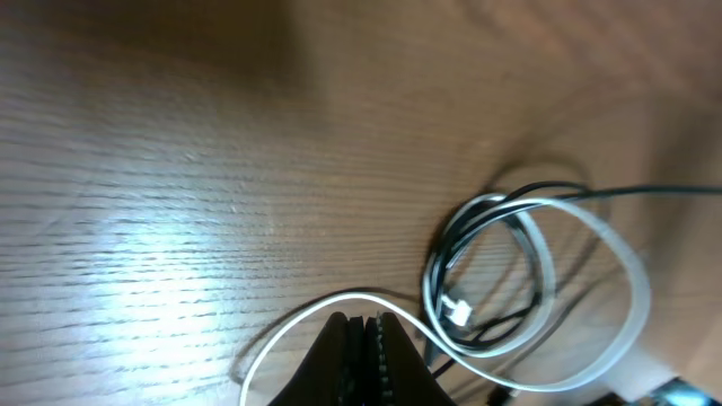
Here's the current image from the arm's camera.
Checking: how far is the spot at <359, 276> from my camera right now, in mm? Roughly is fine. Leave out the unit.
186
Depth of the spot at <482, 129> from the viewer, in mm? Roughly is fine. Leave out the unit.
188
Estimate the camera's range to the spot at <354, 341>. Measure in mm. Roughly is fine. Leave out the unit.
82
